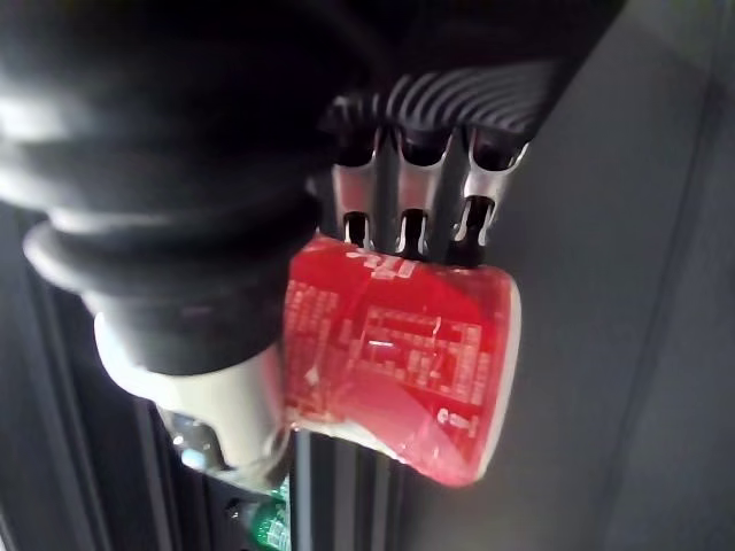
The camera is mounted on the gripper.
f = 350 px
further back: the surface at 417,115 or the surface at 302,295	the surface at 302,295
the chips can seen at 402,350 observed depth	4 in
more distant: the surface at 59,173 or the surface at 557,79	the surface at 557,79
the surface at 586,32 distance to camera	2 in
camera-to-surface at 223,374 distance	3 in
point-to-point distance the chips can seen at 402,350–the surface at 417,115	2 in
